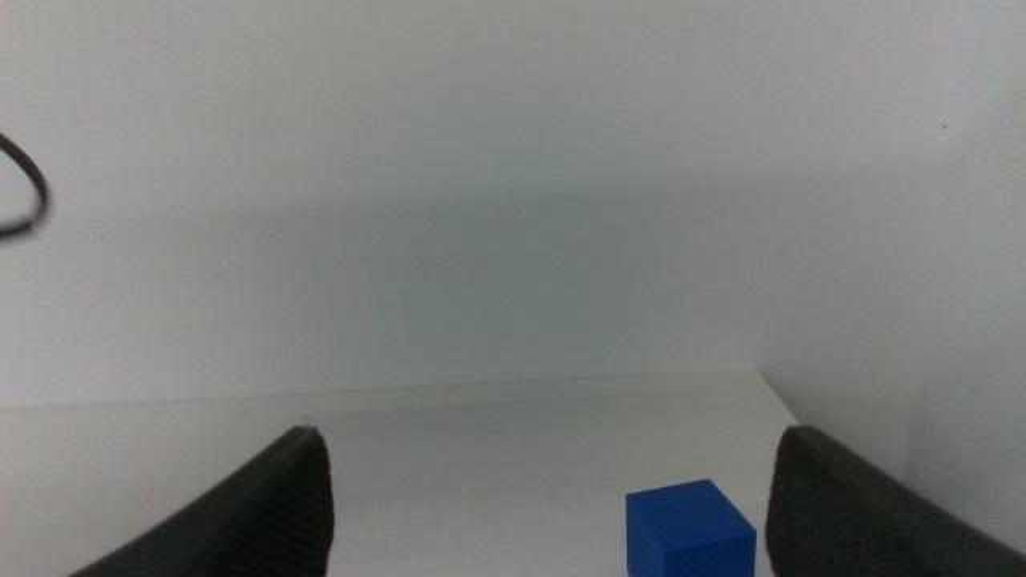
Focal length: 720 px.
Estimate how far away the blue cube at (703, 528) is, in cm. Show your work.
Real size ≈ 6.3 cm
Opposite edges: (627, 528), (754, 528)
Size in the image = 754 - 627 = 127 px
Depth = focal length × real size / size in the image = 720 × 6.3 / 127 = 35.7 cm
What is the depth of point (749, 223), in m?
0.631
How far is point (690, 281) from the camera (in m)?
0.646
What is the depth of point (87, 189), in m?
0.616
